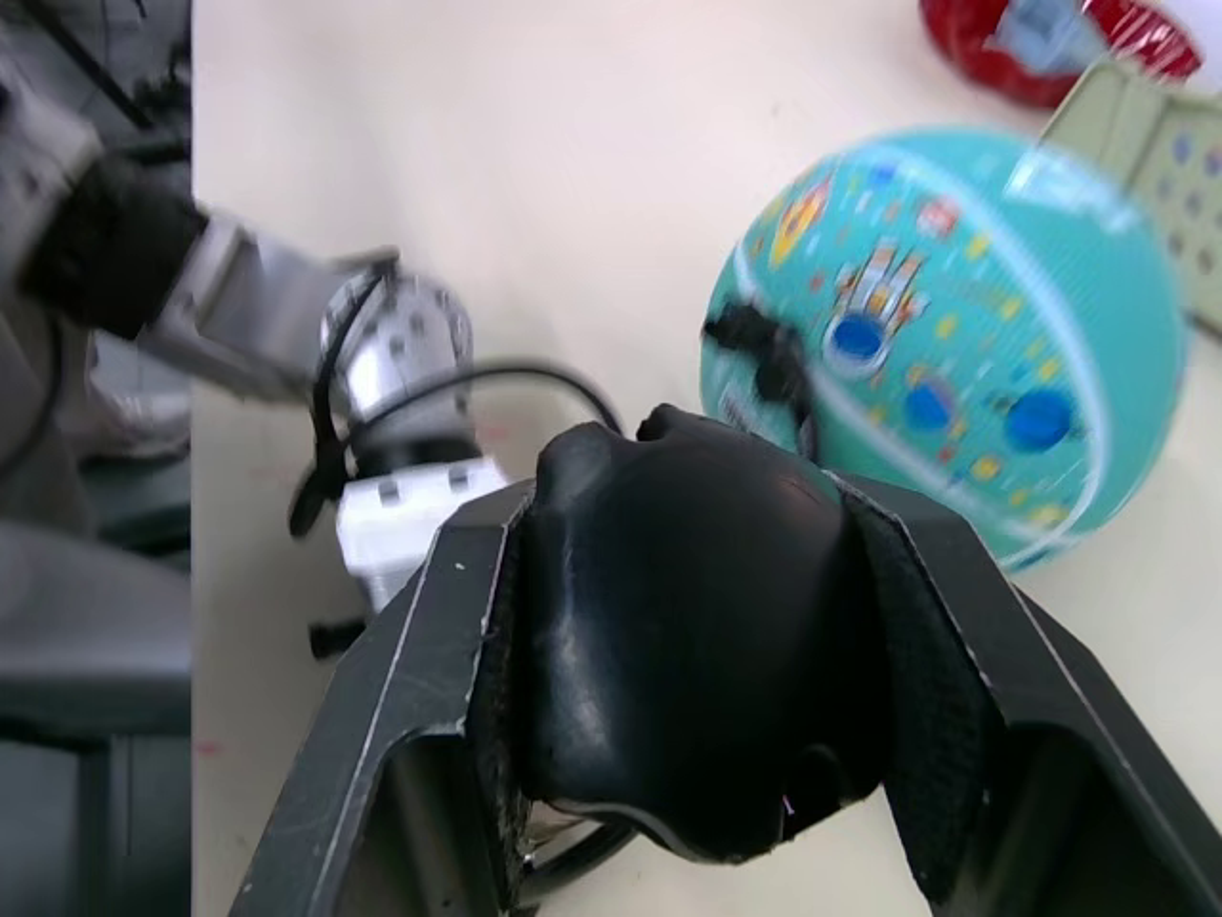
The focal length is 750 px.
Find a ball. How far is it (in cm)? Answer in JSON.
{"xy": [978, 295], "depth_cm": 21.3}
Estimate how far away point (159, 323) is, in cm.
25.9
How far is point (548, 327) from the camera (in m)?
0.400
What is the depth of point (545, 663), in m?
0.070
